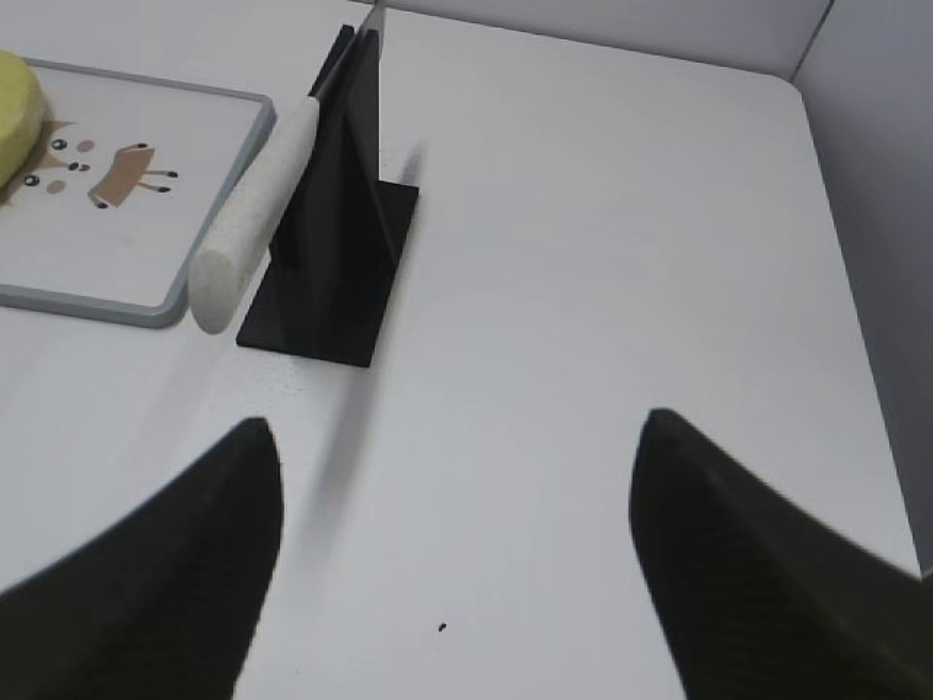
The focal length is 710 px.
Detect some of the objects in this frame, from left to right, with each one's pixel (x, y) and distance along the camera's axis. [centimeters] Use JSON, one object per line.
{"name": "yellow round object", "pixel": [22, 102], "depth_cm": 47.0}
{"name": "white tray", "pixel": [126, 175], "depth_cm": 47.9}
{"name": "white cylinder", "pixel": [235, 242], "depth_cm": 26.4}
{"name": "black bookend", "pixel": [324, 292], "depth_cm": 39.6}

